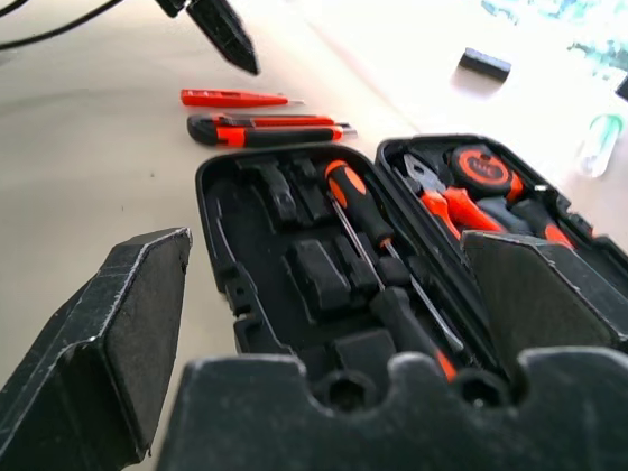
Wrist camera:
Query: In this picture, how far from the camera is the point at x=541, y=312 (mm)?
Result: 73
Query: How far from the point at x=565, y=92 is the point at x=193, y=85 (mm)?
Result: 490
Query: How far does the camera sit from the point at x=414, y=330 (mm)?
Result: 247
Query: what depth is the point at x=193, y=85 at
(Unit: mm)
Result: 425
